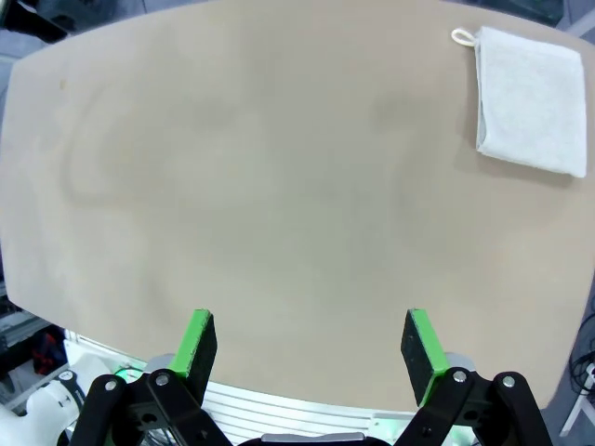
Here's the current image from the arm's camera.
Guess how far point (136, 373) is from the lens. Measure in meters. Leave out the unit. 0.710
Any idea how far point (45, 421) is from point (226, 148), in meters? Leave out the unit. 0.698
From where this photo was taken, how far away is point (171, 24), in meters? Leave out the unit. 0.435
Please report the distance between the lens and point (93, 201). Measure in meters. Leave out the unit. 0.507
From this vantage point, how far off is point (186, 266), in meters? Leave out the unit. 0.483
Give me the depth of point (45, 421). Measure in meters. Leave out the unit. 0.491
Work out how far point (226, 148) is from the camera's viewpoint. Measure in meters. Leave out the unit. 0.445
